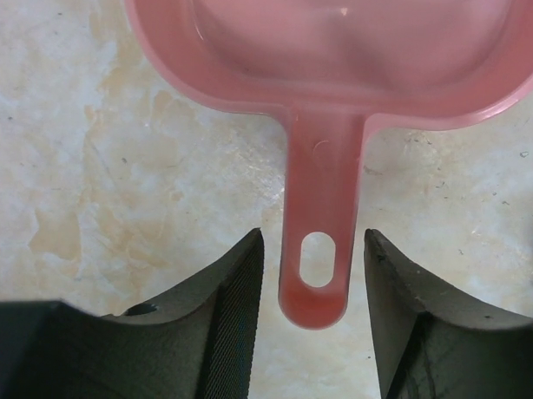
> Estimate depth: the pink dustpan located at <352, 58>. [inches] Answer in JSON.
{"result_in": 5.7}
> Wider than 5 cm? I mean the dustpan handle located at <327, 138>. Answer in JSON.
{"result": false}
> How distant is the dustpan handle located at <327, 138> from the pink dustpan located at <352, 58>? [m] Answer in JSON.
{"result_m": 0.043}
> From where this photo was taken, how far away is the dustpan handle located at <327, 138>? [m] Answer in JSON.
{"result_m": 0.122}
